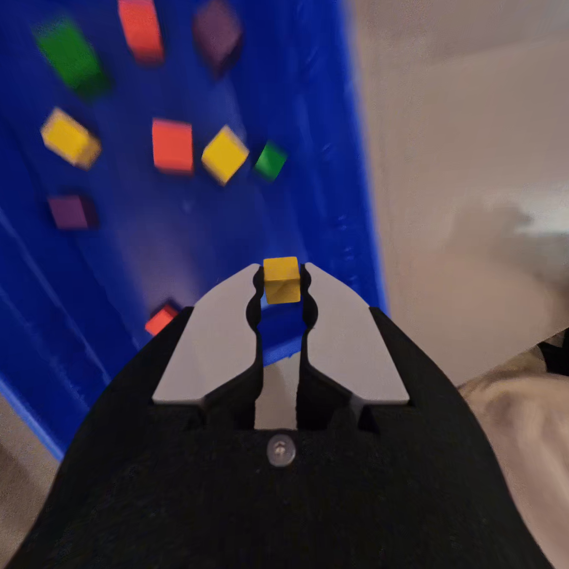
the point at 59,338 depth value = 6 inches.
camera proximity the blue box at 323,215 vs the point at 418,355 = The point at 418,355.
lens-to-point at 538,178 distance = 12 inches.
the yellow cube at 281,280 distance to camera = 5 inches.
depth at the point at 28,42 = 6 inches.
